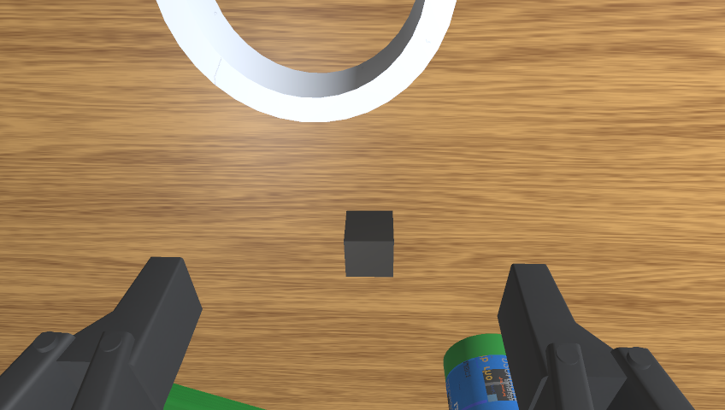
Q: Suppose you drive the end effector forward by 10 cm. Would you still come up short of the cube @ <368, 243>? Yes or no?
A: no
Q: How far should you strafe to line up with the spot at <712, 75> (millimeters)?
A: About 137 mm right, I think.
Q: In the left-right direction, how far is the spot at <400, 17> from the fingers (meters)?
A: Around 0.015 m right.
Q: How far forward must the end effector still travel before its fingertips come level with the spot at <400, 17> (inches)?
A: I'd say 3.5 in.
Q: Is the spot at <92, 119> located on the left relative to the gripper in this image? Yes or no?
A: yes
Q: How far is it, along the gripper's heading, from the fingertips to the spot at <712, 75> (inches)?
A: 3.5 in.
